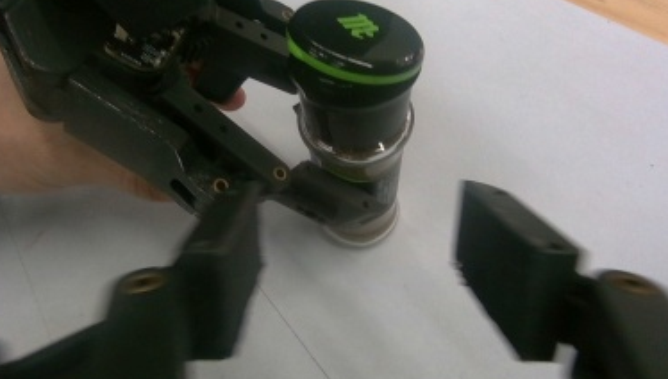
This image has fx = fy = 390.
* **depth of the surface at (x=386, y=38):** 11 cm
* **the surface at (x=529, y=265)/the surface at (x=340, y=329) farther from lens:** the surface at (x=340, y=329)
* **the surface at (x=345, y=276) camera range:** 19 cm
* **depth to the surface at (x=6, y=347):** 18 cm
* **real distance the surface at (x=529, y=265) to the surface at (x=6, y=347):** 23 cm
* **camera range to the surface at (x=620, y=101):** 23 cm
